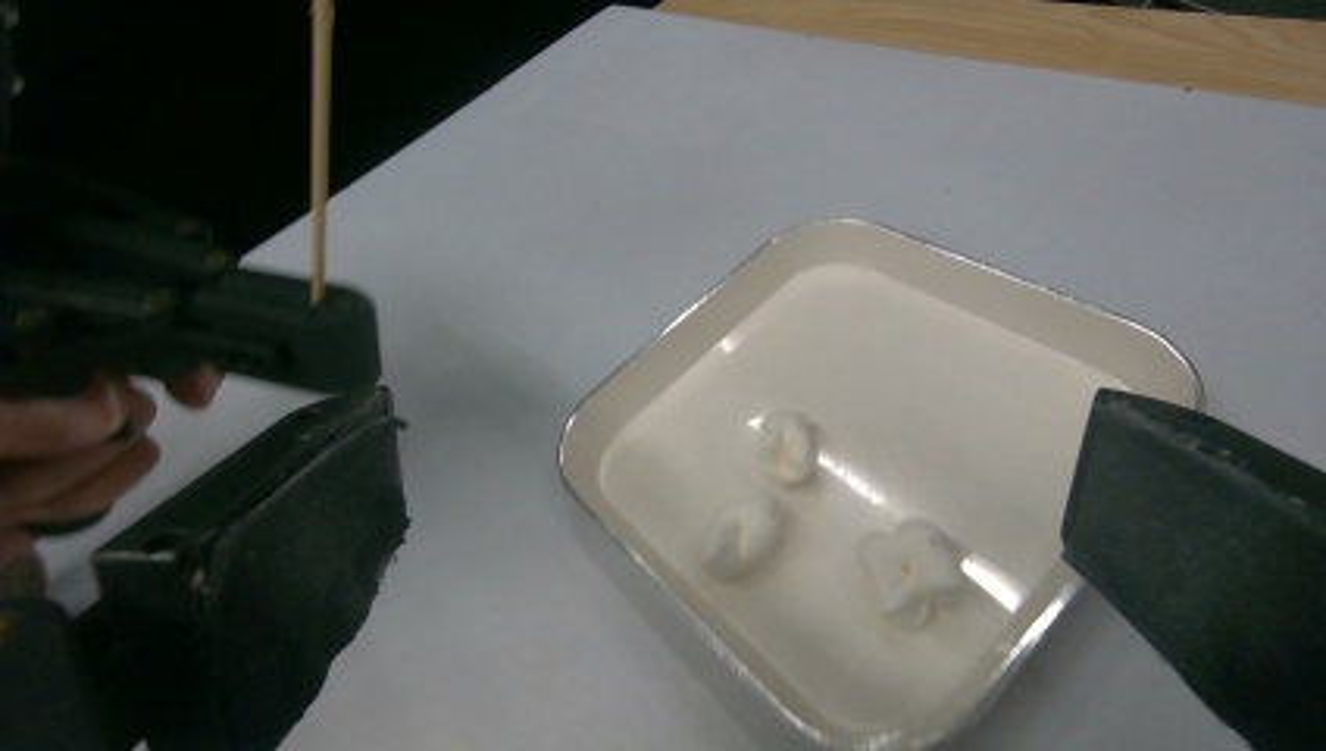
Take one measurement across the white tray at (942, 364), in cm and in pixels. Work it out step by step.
Actual size ≈ 14.9 cm
Edge pixels: (699, 308), (1065, 601)
Size in the image = √((1065 - 699)² + (601 - 308)²) = 469 px
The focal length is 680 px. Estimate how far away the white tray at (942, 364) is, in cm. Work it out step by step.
Distance from the camera = focal length · actual size / size in the image = 680 · 14.9 / 469 = 21.6 cm
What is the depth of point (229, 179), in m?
0.756
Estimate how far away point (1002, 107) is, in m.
0.304
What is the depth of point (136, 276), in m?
0.171
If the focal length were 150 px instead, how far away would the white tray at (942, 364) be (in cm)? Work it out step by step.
Distance from the camera = focal length · actual size / size in the image = 150 · 14.9 / 469 = 4.8 cm
